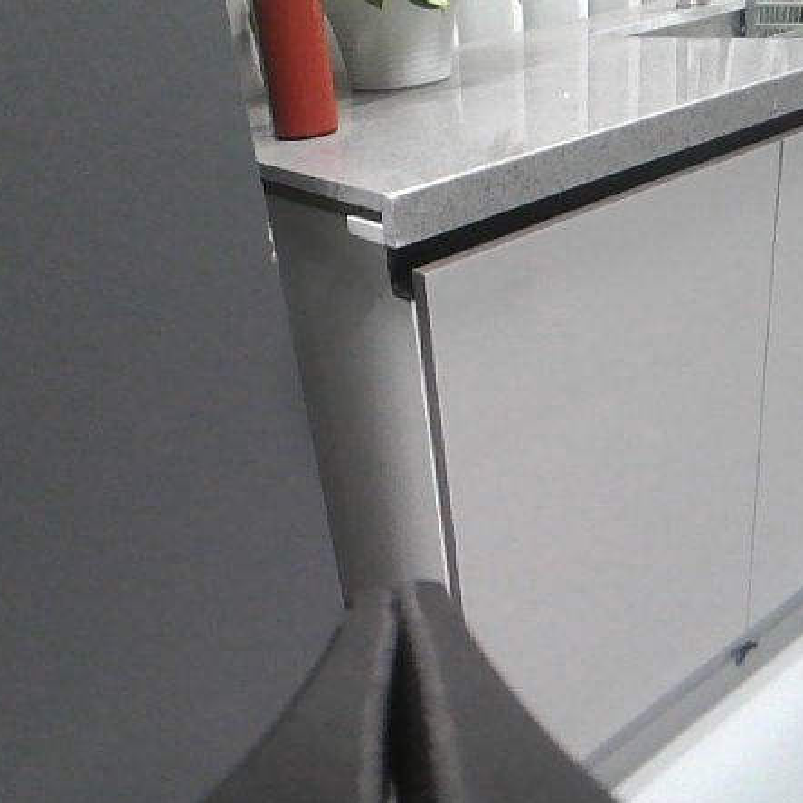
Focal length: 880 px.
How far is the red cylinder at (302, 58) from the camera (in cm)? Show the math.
Actual span ≈ 6.8 cm
Opposite edges: (265, 63), (328, 55)
Apparent span = √((328 − 265)² + (63 − 55)²) = 64 px
Depth = focal length × actual span ÷ apparent span = 880 × 6.8 ÷ 64 = 93.5 cm
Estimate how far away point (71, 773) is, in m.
0.669
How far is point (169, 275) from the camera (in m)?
0.601
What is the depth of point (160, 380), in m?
0.626
